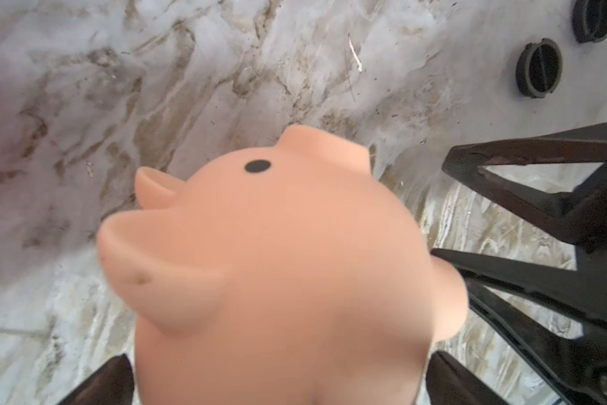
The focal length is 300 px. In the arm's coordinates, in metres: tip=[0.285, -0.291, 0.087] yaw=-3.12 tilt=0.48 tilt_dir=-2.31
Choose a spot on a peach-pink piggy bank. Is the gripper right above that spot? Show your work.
Peach-pink piggy bank: at (293, 382)
Spot straight below the gripper: (281, 369)
Error right in the picture ≈ -0.006 m (measured in the arm's xy plane; from this camera angle, the point appears right of the landing spot)
Error up in the picture ≈ 0.014 m (measured in the arm's xy plane; from this camera angle, the point appears below the landing spot)
Picture right, in the arm's axes = (cos(yaw), sin(yaw)) = (cos(-3.12), sin(-3.12)) = (-1.000, -0.022)
Picture up, in the arm's axes = (-sin(yaw), cos(yaw)) = (0.022, -1.000)
Move = error right · picture right + error up · picture up = -0.006 · (-1.000, -0.022) + 0.014 · (0.022, -1.000) = (0.006, -0.014) m
Goal = tip + move = (0.285, -0.291) + (0.006, -0.014) = (0.291, -0.305) m
Length of the move = √(0.006² + (-0.014)²) = 0.015 m
Lined up (within 0.02 m)? 0.015 < 0.02, so yes
